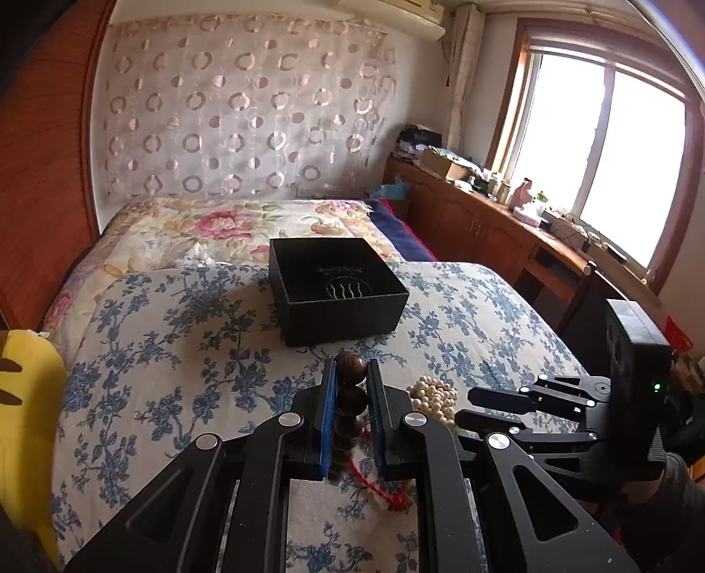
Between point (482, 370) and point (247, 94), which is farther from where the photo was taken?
point (247, 94)

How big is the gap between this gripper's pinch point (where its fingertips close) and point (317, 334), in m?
0.138

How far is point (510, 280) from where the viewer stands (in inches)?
50.84

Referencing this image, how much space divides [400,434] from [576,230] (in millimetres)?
1719

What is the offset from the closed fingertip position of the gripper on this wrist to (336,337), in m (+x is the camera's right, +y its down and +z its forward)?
(-0.016, 0.004, 0.148)

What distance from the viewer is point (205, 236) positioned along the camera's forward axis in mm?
953

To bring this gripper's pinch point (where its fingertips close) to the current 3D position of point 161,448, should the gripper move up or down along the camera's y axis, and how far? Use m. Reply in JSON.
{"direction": "down", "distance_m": 0.082}

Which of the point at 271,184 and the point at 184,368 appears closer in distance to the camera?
the point at 184,368

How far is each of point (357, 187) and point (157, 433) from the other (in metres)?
2.307

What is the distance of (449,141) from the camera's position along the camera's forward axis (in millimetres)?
1818

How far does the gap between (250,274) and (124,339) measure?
187 millimetres

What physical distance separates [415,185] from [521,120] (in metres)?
1.058

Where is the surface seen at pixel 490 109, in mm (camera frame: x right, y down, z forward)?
(1065, -1471, 1505)

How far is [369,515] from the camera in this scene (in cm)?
15.1

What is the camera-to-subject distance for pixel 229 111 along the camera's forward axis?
1430 mm

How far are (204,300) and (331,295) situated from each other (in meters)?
0.156

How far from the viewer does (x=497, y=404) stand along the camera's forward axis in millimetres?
189

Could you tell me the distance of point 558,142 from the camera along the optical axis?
1.213 meters

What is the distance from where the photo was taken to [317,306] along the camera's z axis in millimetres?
241

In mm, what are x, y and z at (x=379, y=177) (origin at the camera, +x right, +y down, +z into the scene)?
(238, -1085, 2220)

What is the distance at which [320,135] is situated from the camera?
1812mm

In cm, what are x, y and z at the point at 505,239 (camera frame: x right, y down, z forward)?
(83.5, -33.3, 128.7)

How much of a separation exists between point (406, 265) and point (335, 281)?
0.501 ft

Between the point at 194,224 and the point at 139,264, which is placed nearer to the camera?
the point at 139,264

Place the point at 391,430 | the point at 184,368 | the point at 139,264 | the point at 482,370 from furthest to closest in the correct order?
the point at 139,264 → the point at 482,370 → the point at 184,368 → the point at 391,430

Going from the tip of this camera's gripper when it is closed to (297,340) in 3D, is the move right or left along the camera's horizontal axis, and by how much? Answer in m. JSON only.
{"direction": "left", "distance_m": 0.053}

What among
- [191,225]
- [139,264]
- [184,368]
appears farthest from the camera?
[191,225]
